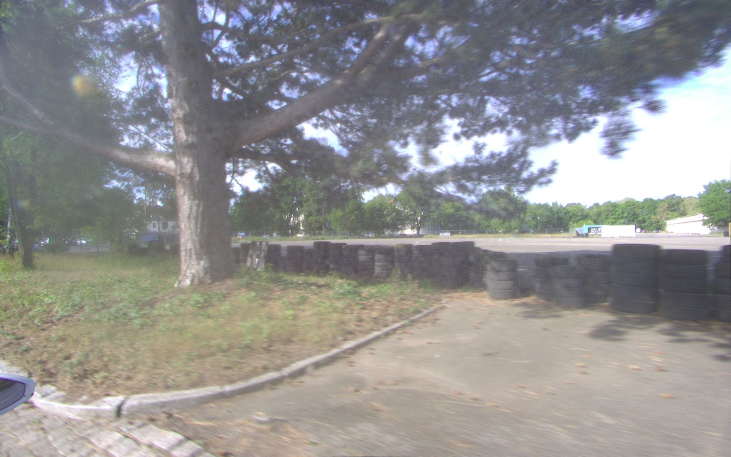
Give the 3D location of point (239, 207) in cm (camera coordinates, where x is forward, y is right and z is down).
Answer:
(1426, -481, -103)

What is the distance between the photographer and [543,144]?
4.17m

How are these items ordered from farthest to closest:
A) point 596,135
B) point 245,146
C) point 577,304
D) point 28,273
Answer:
point 28,273 > point 245,146 > point 577,304 > point 596,135

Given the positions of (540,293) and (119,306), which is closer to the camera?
(119,306)

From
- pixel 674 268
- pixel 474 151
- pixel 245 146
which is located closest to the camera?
pixel 674 268

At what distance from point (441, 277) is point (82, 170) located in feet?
57.2

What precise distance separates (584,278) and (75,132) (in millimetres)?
11518

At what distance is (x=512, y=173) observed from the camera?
32.1 ft

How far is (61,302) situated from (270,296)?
156 inches

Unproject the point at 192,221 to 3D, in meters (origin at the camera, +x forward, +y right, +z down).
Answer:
(6.91, -3.20, -0.25)

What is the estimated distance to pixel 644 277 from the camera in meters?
6.43

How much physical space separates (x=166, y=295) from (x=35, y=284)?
558 centimetres

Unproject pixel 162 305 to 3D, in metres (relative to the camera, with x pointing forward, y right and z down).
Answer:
(5.85, -3.18, 1.05)

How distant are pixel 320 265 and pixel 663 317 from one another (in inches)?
367

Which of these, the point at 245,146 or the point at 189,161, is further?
the point at 245,146

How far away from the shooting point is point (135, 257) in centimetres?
1677

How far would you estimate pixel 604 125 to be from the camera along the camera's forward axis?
3847 mm

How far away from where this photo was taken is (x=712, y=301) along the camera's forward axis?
5.85m

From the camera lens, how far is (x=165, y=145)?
12.8m

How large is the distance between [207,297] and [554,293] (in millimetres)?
6274

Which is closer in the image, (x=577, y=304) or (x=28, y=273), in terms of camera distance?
(x=577, y=304)

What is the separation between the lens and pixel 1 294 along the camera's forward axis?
27.0 ft

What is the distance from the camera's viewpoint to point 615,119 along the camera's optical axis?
151 inches
